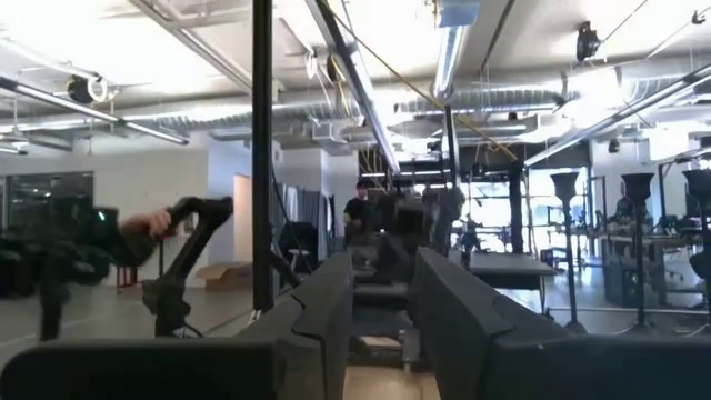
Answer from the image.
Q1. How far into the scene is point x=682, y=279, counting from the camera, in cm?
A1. 389.6

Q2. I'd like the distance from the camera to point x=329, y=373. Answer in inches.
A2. 2.5

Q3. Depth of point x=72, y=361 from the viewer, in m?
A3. 0.035

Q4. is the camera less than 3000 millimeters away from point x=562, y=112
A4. no

